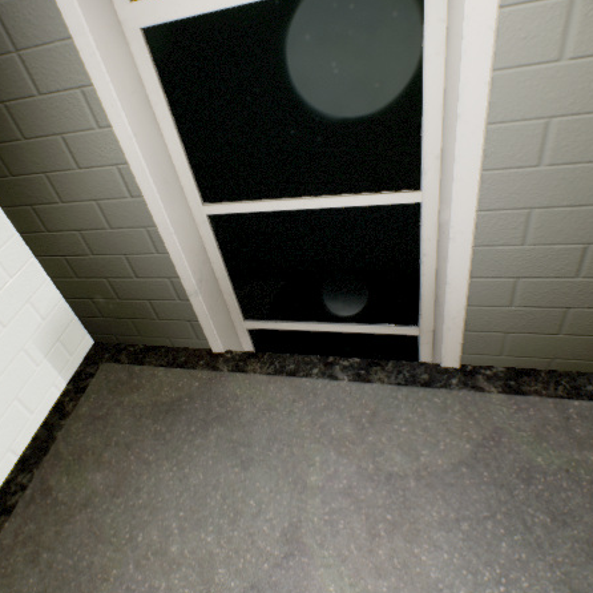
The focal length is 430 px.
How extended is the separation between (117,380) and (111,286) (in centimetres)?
59

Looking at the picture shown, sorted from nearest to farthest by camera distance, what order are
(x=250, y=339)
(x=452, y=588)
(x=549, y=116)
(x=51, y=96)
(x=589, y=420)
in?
1. (x=549, y=116)
2. (x=51, y=96)
3. (x=452, y=588)
4. (x=589, y=420)
5. (x=250, y=339)

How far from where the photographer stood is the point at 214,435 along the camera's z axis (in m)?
2.17

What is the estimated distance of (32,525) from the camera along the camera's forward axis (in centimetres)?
196

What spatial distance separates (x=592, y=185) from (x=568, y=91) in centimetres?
35

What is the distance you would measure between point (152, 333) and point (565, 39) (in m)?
2.33

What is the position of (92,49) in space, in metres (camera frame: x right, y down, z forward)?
(-0.72, -0.87, 1.36)

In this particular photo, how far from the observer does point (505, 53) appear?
125 centimetres

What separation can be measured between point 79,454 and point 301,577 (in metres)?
1.27

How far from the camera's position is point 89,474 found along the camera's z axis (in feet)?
6.91

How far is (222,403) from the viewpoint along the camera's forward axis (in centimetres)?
229

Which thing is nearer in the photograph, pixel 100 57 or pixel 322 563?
pixel 100 57

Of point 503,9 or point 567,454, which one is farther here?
point 567,454

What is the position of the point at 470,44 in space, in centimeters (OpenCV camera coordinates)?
(49, -72, 122)

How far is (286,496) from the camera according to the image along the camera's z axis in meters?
1.92

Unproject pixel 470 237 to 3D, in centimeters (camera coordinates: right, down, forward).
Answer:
(65, -23, 169)

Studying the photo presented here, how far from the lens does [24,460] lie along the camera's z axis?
221cm

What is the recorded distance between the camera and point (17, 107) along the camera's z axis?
159cm

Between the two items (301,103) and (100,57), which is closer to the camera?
(100,57)

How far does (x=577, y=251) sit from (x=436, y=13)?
997 millimetres

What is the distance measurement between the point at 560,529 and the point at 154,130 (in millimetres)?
2170

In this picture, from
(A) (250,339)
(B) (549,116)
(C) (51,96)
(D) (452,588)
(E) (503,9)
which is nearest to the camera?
(E) (503,9)

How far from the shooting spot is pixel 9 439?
2.17 m
